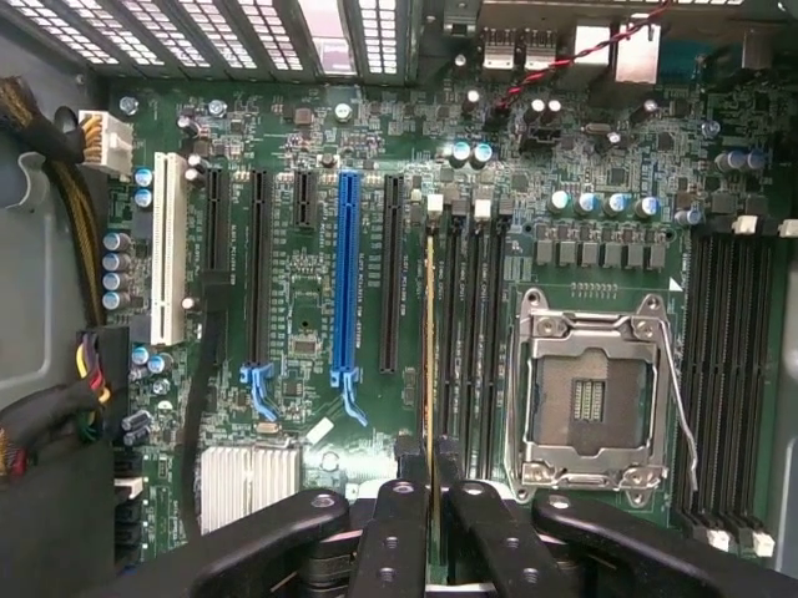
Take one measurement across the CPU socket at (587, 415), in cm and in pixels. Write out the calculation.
Real span ≈ 8.3 cm
Opposite edges: (584, 488), (593, 313)
Span in the image = √((593 - 584)² + (488 - 313)²) = 175 px
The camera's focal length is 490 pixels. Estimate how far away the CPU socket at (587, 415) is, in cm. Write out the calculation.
Depth = focal length × real span / span in the image = 490 × 8.3 / 175 = 23.2 cm
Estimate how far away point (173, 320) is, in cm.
22.0
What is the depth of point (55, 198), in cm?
20.5
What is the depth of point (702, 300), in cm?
22.5
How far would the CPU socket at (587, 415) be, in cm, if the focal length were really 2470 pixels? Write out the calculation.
Depth = focal length × real span / span in the image = 2470 × 8.3 / 175 = 117.1 cm
